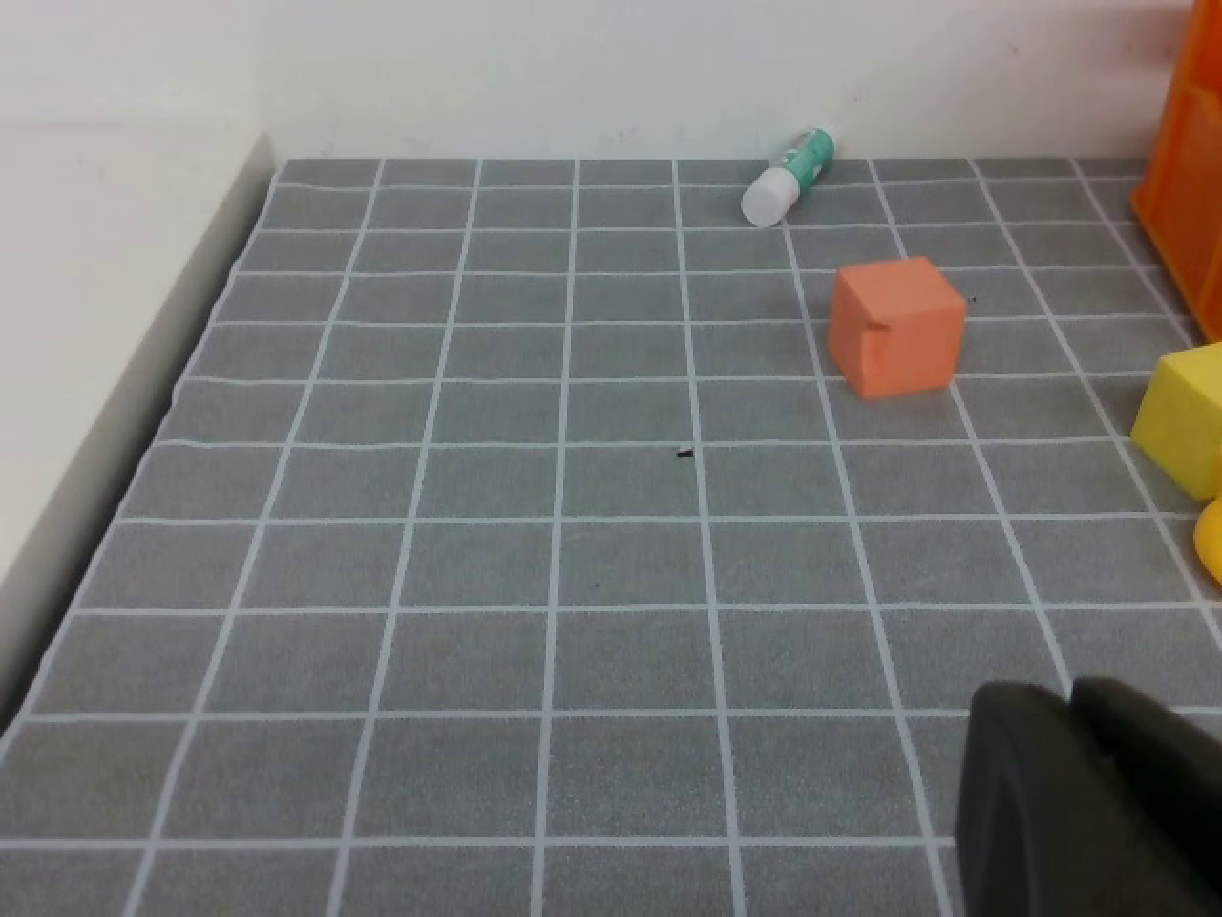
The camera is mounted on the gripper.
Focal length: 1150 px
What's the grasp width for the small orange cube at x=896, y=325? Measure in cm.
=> Looks like 5 cm.
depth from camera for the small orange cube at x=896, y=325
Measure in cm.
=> Roughly 42 cm from the viewpoint.
